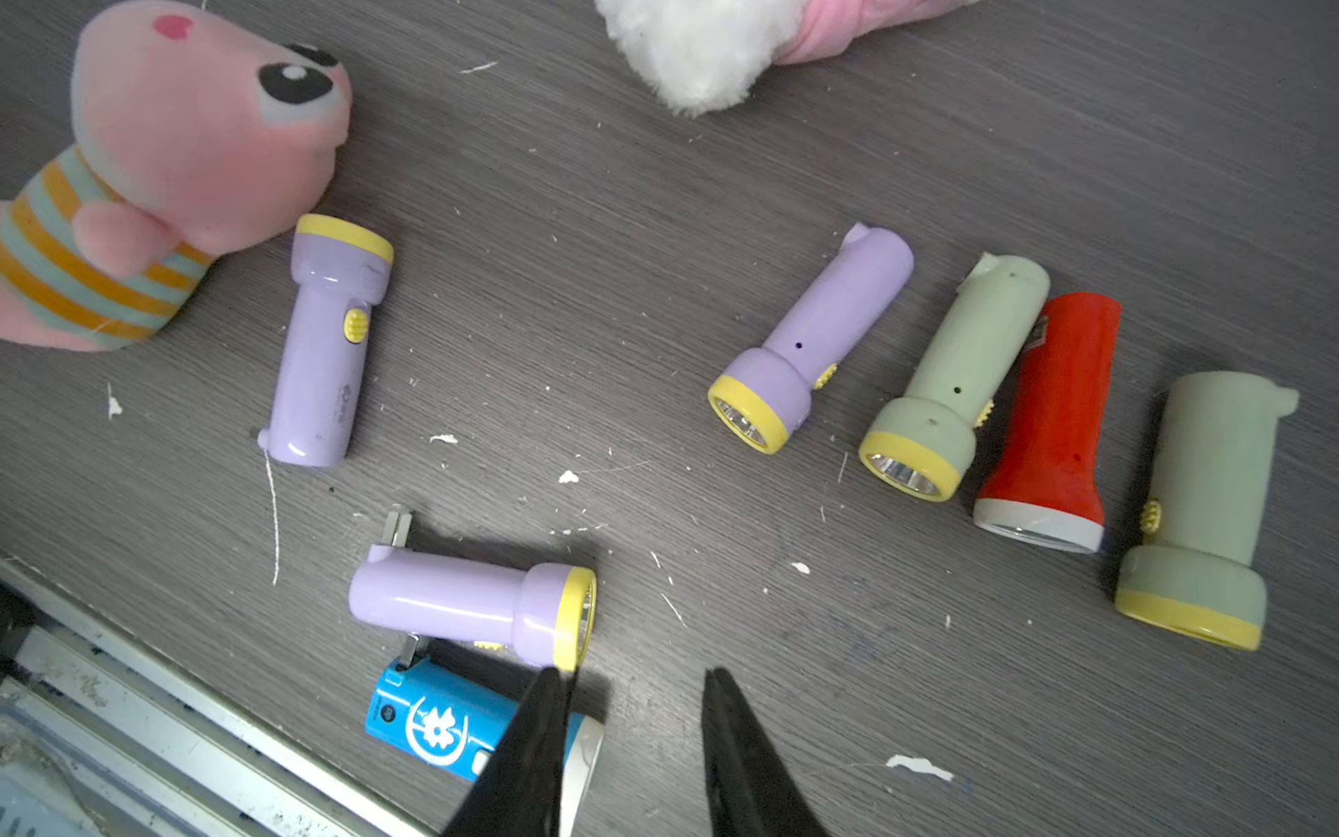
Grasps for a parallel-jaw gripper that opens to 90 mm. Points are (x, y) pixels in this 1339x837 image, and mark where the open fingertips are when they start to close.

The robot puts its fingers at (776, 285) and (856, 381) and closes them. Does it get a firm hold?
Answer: Yes

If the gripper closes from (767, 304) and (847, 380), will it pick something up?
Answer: Yes

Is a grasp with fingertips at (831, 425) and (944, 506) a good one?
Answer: No

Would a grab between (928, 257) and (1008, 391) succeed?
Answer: Yes

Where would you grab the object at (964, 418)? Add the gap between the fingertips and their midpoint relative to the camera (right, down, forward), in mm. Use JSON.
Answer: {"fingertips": [[893, 340], [988, 426]], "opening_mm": 63, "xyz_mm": [156, -19, 246]}

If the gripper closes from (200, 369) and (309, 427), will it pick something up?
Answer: No

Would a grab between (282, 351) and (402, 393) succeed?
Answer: Yes

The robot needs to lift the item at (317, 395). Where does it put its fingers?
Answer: [[282, 305], [426, 280]]

